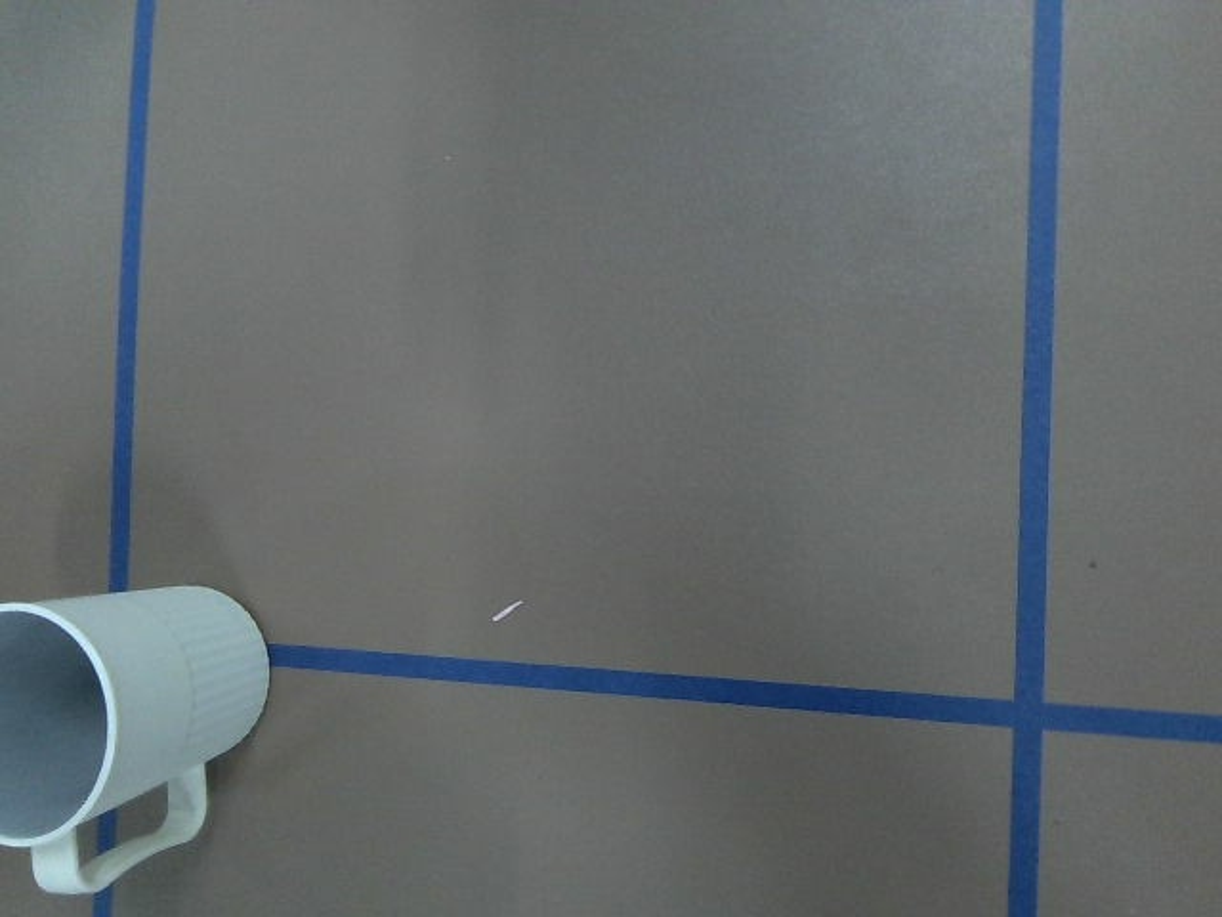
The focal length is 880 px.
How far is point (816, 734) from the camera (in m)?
0.344
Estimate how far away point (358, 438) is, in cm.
38.7
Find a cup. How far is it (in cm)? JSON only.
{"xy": [128, 688], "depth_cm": 30.5}
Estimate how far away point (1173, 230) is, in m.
0.326
